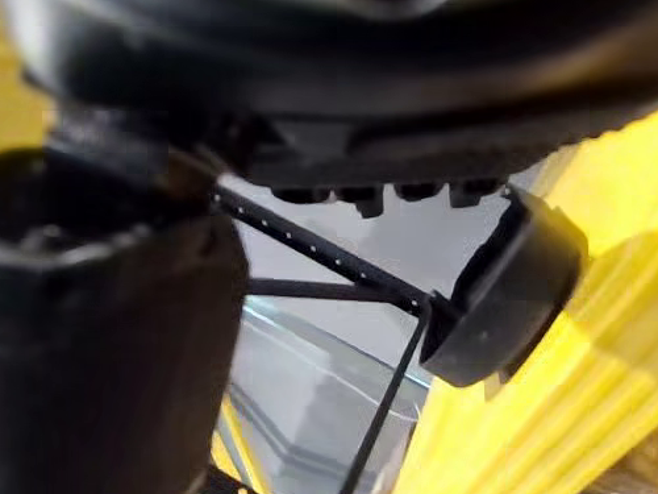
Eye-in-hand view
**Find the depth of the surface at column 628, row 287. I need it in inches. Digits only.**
4.9

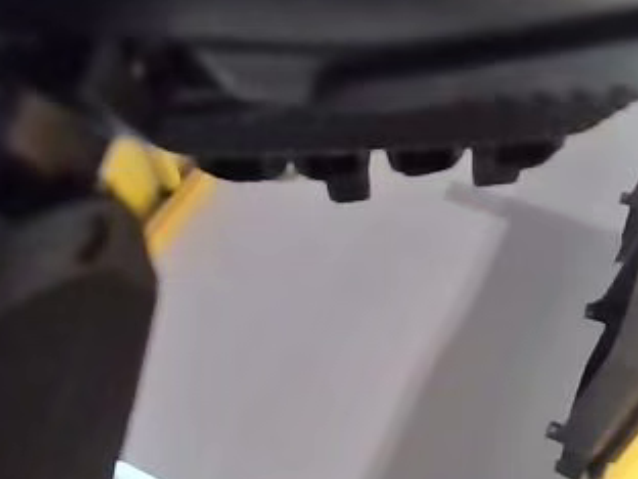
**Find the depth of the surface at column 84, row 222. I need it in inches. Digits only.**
2.5

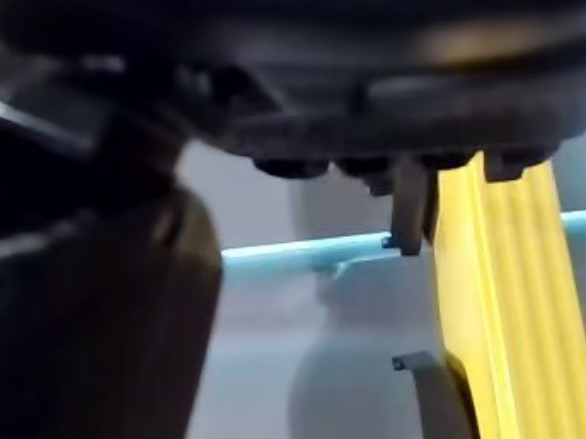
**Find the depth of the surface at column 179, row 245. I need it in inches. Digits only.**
2.7

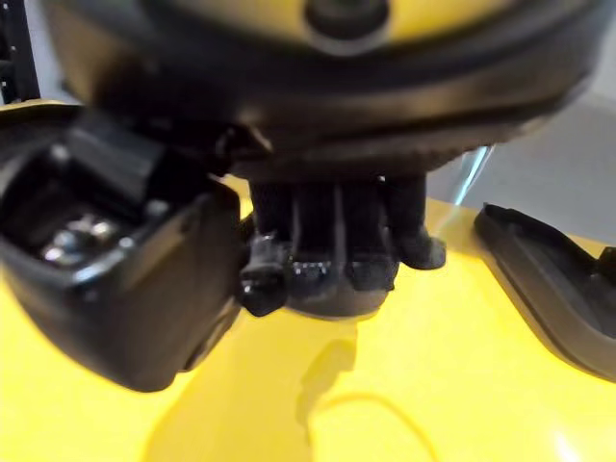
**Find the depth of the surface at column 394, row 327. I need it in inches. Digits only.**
9.8

